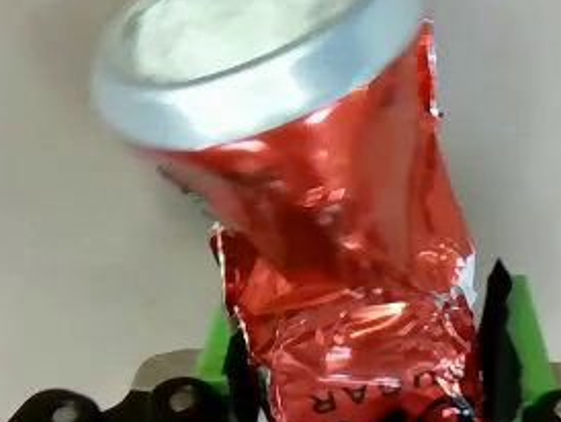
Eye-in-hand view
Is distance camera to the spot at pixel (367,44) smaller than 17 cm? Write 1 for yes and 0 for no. 1
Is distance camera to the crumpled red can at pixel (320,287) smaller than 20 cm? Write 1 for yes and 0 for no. 1
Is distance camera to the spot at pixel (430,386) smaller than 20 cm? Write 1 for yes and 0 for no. 1
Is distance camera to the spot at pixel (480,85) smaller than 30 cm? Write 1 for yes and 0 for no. 1
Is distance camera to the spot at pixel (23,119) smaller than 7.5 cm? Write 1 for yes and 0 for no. 0
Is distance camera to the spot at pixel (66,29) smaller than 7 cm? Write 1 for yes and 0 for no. 0
